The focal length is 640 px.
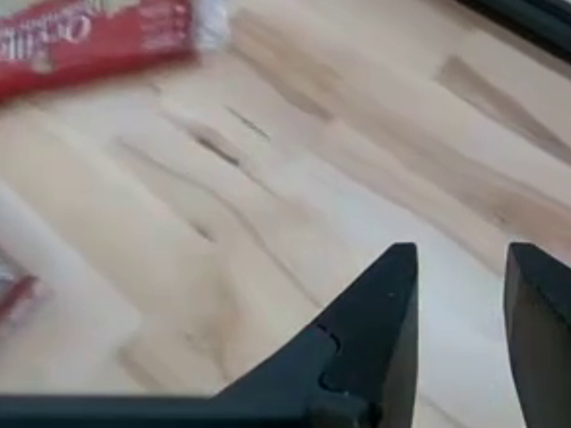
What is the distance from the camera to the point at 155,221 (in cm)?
32.6

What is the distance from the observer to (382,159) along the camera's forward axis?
30.9 centimetres

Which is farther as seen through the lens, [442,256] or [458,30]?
[458,30]

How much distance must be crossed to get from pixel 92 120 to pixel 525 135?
0.23 metres

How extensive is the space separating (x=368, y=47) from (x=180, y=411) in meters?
0.32

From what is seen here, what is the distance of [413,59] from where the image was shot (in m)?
0.33

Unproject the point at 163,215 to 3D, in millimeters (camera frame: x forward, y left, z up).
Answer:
(325, 57, 0)

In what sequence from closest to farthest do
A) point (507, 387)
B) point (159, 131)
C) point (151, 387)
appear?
point (507, 387)
point (151, 387)
point (159, 131)

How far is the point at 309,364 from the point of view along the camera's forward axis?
67 mm

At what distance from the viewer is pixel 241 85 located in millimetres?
344

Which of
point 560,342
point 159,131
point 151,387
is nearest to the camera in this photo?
point 560,342

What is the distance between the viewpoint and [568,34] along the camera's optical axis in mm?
294

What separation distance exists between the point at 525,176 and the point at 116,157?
0.21m

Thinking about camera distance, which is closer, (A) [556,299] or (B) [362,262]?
(A) [556,299]

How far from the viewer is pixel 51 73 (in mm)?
369

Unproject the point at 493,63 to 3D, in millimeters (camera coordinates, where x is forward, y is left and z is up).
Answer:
(312, -107, 78)

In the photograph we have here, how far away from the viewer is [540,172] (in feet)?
0.94

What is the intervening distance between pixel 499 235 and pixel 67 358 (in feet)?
0.66

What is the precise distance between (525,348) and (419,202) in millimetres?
211

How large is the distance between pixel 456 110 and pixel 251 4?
137 mm

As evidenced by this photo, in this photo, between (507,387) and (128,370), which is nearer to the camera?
(507,387)

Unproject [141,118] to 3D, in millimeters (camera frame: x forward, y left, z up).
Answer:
(350, 73, 51)

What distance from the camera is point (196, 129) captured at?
1.115 feet
